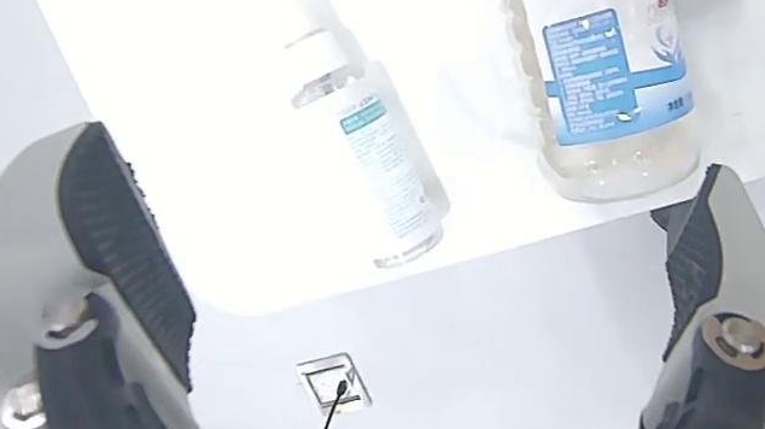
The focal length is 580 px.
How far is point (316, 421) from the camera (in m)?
1.098
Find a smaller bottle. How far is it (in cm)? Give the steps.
Pixel: (369, 165)
Edges: (299, 29), (414, 258)
Size in pixels = √((414 − 299)² + (258 − 29)²) = 256 px
Actual size ≈ 12.0 cm
Depth = focal length × actual size / size in pixels = 580 × 12.0 / 256 = 27.2 cm
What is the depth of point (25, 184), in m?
0.093
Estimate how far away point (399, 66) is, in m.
0.287
